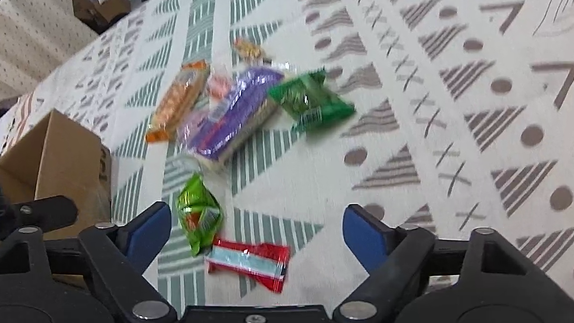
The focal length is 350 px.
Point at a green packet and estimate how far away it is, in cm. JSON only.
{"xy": [304, 96], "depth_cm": 26.4}
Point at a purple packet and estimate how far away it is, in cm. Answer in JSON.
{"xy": [246, 107], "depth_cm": 29.5}
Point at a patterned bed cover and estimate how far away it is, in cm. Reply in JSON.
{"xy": [457, 8], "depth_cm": 26.4}
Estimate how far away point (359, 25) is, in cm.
32.5
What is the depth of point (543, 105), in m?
0.179
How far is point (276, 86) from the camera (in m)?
0.285
